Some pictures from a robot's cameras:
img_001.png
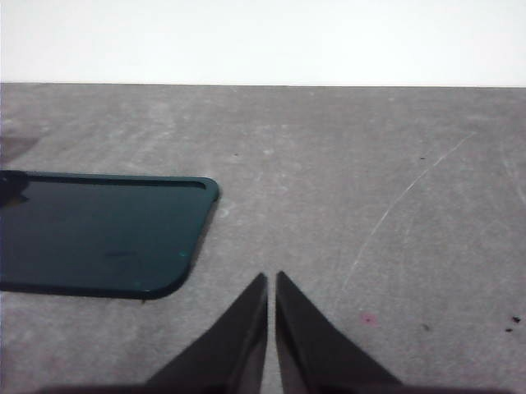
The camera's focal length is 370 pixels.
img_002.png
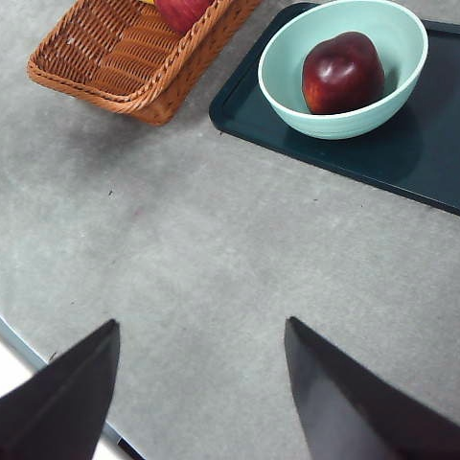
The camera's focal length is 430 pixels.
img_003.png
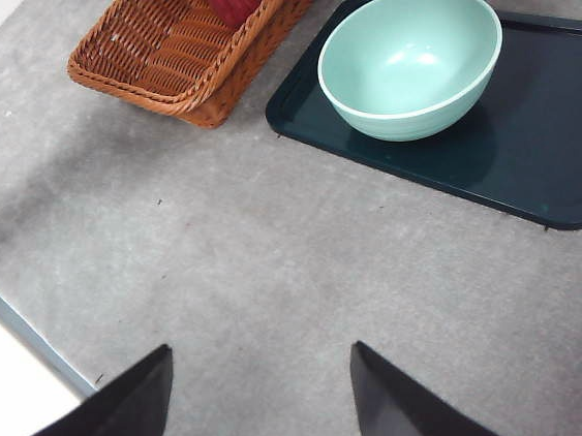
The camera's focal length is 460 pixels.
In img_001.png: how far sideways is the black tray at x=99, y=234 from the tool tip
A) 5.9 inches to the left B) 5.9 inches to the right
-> A) 5.9 inches to the left
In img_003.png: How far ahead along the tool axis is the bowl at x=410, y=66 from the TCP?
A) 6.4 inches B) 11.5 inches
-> B) 11.5 inches
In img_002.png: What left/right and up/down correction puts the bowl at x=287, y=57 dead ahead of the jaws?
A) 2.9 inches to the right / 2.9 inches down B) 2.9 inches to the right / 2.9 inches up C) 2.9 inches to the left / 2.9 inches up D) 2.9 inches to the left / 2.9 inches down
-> B) 2.9 inches to the right / 2.9 inches up
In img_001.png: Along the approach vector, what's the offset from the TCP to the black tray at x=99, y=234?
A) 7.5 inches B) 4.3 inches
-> A) 7.5 inches
